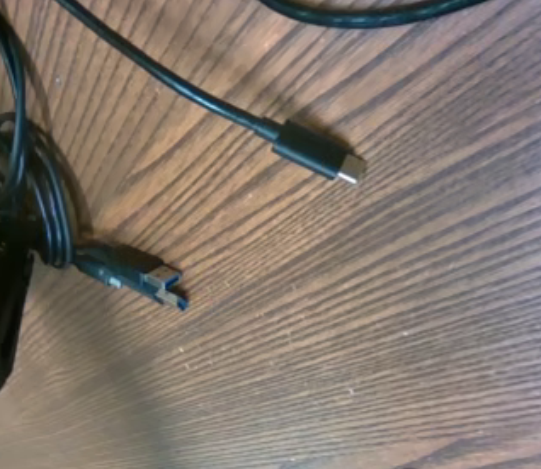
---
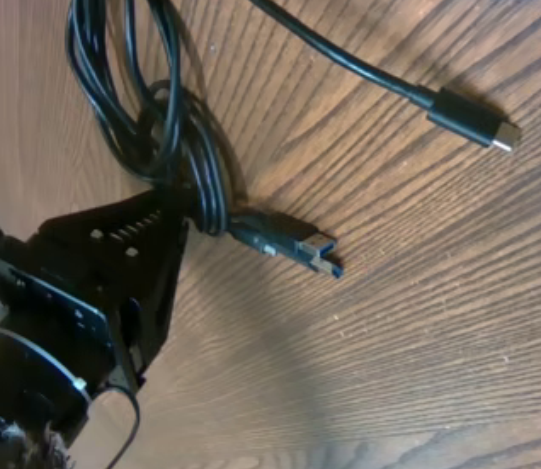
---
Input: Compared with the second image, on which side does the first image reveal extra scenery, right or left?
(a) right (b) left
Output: a
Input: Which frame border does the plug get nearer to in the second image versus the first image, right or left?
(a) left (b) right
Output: b
